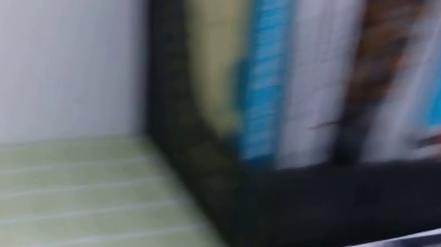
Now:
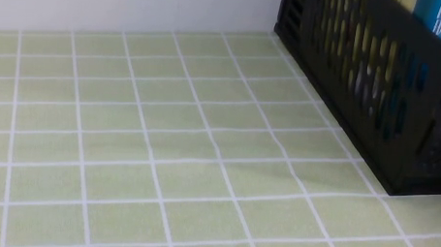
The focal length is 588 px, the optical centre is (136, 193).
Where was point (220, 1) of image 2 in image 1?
[95, 111]
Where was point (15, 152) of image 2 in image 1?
out of view
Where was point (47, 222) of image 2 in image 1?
out of view
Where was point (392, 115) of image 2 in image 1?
[240, 218]
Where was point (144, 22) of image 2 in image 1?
[28, 134]
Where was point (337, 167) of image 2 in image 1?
out of view
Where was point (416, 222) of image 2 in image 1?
out of view
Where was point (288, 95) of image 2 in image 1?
[160, 196]
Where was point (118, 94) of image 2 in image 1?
[5, 211]
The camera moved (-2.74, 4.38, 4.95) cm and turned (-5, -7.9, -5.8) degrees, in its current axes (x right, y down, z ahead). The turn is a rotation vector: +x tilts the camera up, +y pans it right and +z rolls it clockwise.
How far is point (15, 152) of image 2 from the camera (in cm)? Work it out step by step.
Same point in image 1: out of view, so can't triangulate
Estimated depth ≈ 41.6 cm
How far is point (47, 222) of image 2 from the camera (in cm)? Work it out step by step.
Same point in image 1: out of view, so can't triangulate
Estimated depth ≈ 36.0 cm
